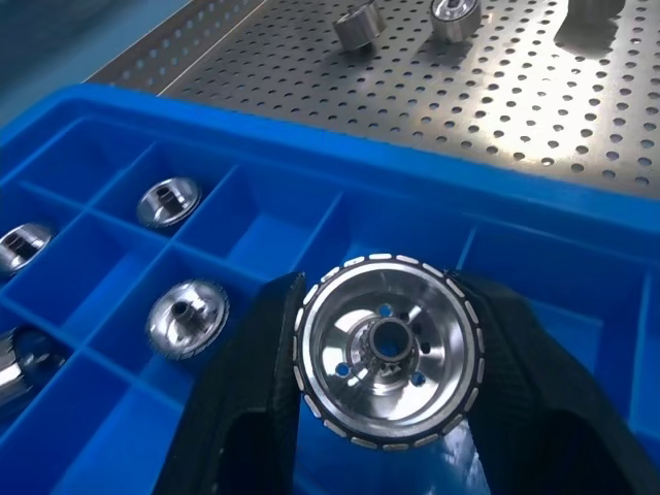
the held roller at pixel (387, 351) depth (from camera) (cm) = 8.1
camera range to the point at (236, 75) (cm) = 32.9
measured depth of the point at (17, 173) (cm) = 20.8
